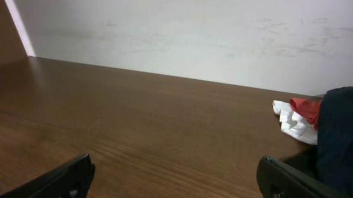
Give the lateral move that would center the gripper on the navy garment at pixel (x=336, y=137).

Right by 273 mm

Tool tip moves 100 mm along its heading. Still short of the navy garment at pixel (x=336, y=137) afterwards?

Yes

